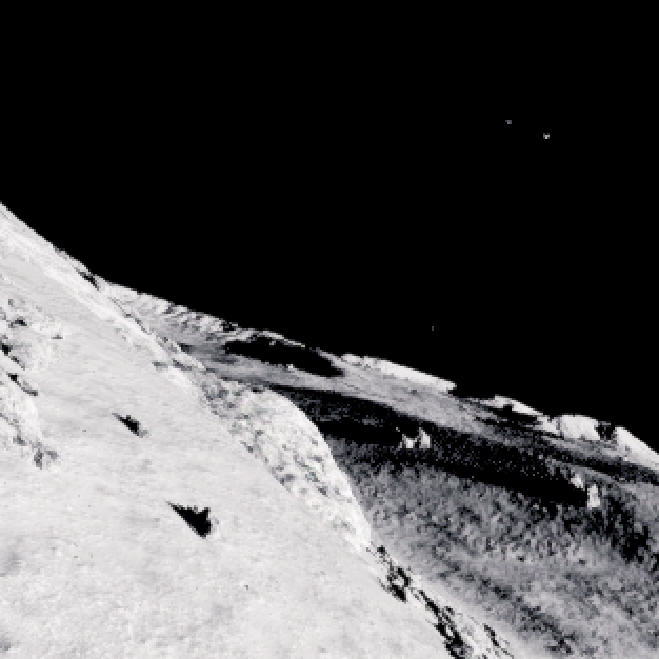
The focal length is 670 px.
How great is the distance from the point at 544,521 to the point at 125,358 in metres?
66.3

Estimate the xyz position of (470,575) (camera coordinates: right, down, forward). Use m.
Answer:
(11.42, 20.62, 54.89)

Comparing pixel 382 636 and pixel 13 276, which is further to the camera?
pixel 13 276

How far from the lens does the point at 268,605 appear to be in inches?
413

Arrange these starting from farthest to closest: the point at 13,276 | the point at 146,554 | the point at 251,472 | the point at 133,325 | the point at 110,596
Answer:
the point at 133,325
the point at 13,276
the point at 251,472
the point at 146,554
the point at 110,596

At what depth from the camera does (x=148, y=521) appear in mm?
10414

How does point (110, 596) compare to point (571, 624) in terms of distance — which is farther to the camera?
point (571, 624)

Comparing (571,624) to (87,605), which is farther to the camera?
(571,624)

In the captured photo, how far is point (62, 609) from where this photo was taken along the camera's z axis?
6.75m

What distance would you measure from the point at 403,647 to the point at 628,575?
6393cm

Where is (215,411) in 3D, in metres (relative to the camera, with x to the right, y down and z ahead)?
(-3.95, 2.92, 22.51)

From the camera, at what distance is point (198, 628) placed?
828 cm

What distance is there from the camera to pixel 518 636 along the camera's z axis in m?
42.6

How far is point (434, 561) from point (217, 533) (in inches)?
1921

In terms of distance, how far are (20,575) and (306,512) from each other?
12.5 meters

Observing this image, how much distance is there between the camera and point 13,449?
369 inches

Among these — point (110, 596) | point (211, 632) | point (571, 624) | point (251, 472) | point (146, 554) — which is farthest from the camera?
point (571, 624)

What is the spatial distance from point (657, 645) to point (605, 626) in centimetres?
385

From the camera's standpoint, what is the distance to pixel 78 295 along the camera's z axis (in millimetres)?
24597

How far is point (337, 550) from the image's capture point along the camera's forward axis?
57.1 feet

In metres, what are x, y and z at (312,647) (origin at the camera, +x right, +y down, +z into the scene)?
(-0.28, 5.05, 10.10)

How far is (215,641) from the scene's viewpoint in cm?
827

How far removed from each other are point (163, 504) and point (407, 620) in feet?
25.6
